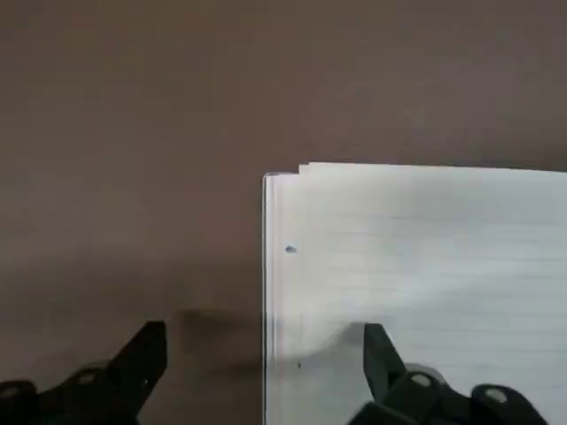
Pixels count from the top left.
Q1. Where does the notebook sit, left or right, with respect to the gripper?
A1. right

